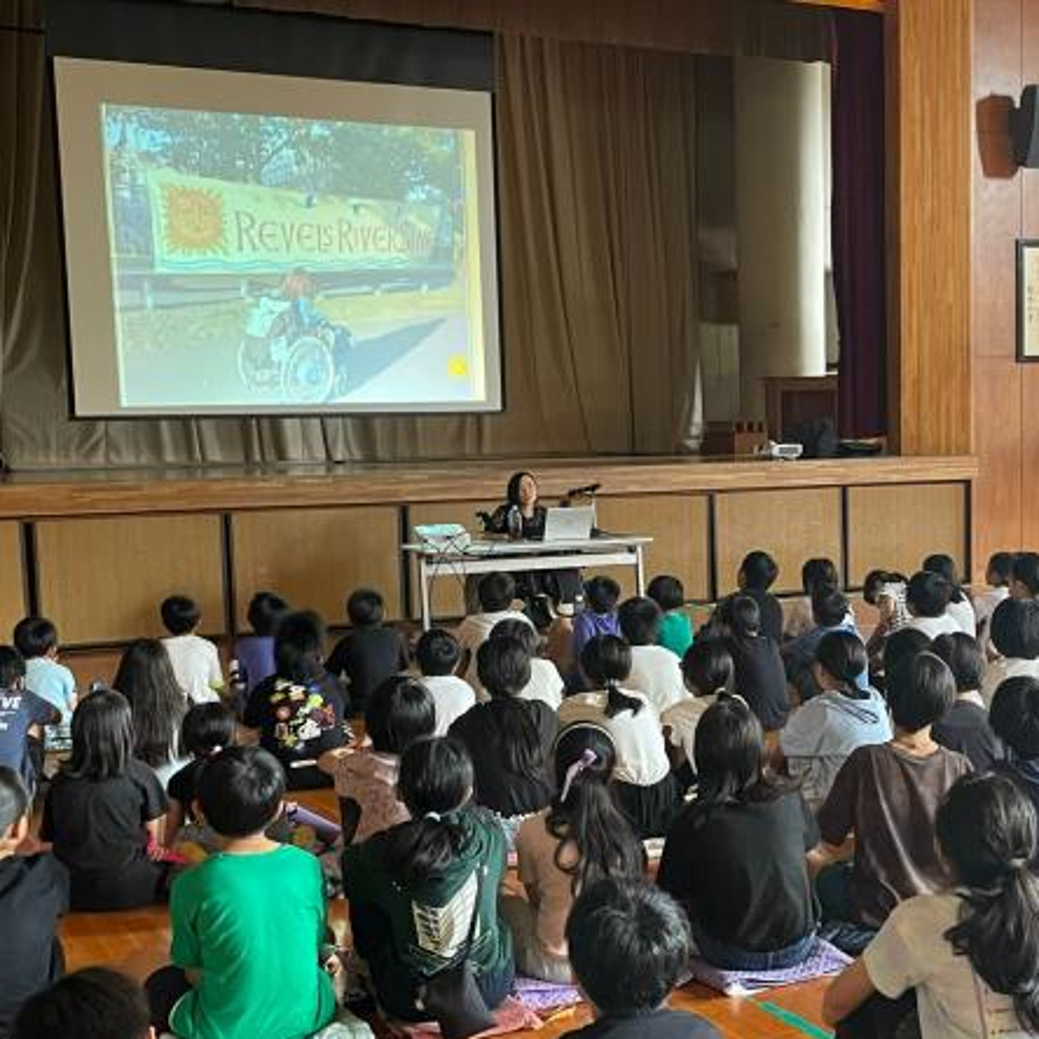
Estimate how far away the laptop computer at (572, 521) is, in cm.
853.1
